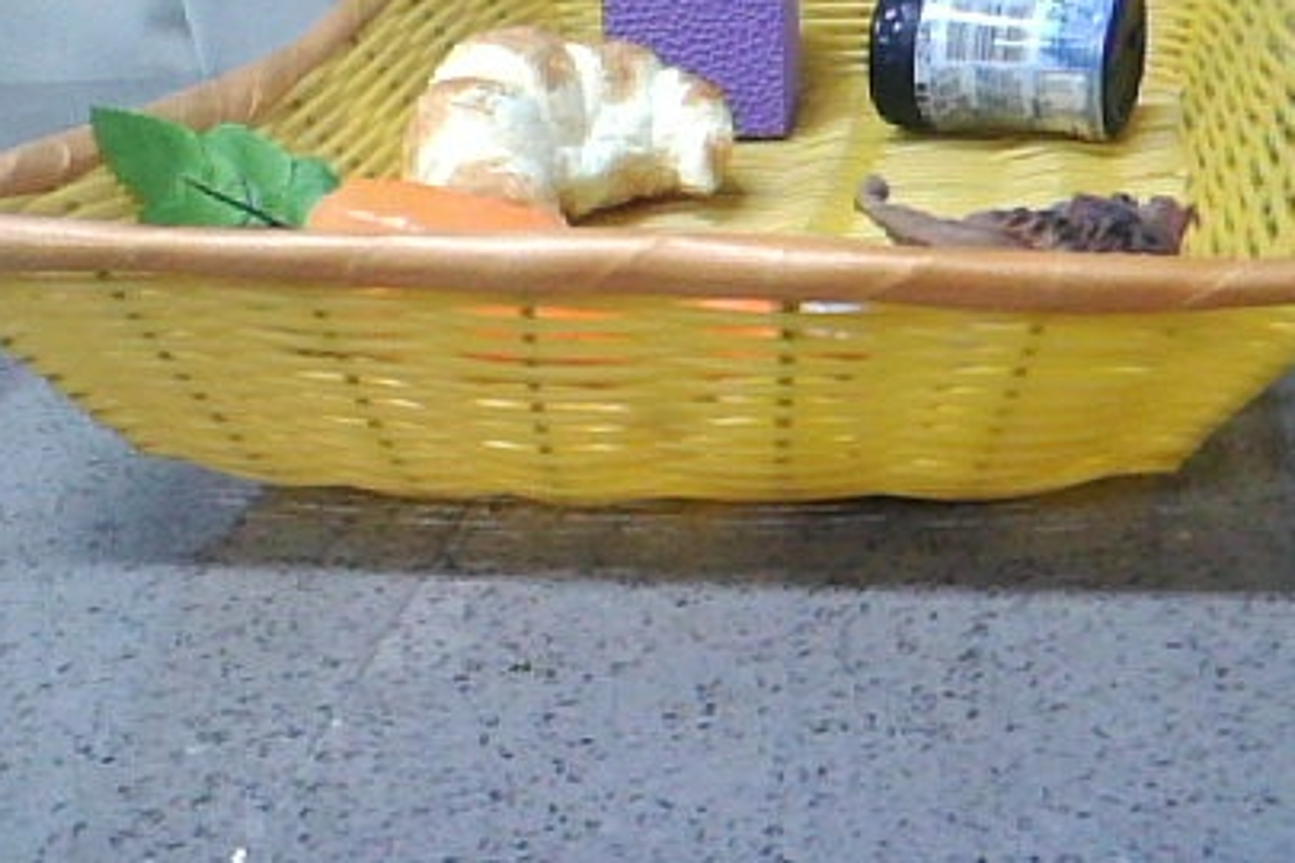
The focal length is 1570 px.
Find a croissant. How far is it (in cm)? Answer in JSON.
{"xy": [557, 116], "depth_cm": 45.7}
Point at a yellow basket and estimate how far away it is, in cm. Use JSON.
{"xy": [669, 365], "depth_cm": 27.6}
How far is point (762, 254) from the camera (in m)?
0.255
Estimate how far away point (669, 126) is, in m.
0.468
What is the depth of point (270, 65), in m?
0.450
